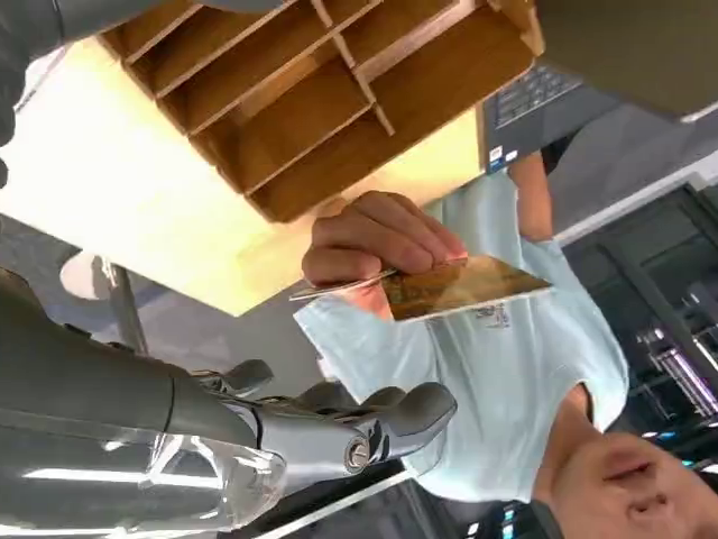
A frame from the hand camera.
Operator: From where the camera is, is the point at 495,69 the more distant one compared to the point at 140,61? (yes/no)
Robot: Yes.
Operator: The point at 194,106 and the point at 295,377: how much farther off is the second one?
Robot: 36.6 in behind.
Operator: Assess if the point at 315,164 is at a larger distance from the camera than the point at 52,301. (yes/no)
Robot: No.
